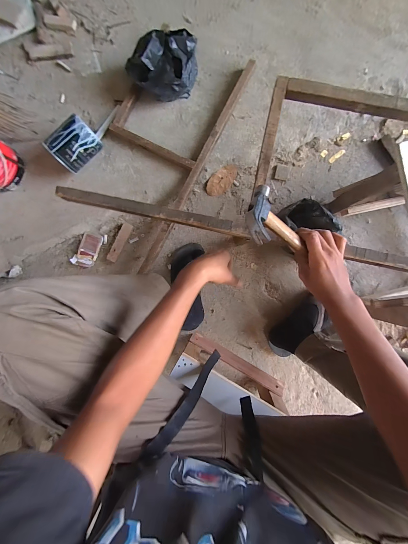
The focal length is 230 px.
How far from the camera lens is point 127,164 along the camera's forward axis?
734mm

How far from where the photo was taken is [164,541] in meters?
0.202

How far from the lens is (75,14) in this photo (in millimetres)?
759

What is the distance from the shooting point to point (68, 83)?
754mm

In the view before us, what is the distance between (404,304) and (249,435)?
0.496 m

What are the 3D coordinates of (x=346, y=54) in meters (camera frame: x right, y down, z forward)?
(0.433, -0.661, 0.701)

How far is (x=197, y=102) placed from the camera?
0.730m

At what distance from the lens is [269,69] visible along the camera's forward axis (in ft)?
2.348

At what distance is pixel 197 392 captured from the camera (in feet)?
1.459

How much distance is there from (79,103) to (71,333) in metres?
0.791

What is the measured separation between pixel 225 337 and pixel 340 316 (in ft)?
1.390

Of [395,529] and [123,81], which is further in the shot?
[123,81]

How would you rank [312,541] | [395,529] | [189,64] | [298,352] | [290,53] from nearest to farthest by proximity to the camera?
[312,541], [395,529], [298,352], [189,64], [290,53]

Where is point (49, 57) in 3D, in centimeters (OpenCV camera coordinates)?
(-50.2, -69.9, 75.2)

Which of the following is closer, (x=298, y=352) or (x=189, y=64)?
(x=298, y=352)

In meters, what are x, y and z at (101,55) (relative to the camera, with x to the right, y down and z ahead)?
(-0.333, -0.704, 0.751)

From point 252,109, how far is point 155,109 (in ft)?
1.006

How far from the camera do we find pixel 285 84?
43.6 cm

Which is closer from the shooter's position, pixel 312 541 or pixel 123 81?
pixel 312 541

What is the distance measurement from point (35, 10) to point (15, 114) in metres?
0.373

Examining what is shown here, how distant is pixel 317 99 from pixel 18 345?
0.648 meters

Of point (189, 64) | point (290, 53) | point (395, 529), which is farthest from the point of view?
point (290, 53)

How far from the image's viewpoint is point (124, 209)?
0.467 meters
